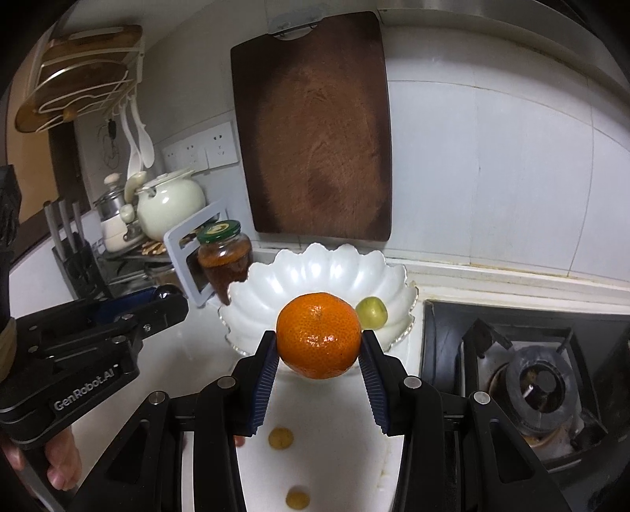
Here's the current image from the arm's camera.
Do you know how wide the orange fruit at (318, 327) is? Reply in plain English. Answer: It's about 0.039 meters across.
I want the one farther from the camera, the orange fruit at (318, 327) or the white scalloped bowl at (353, 276). Reply in plain English. Answer: My answer is the white scalloped bowl.
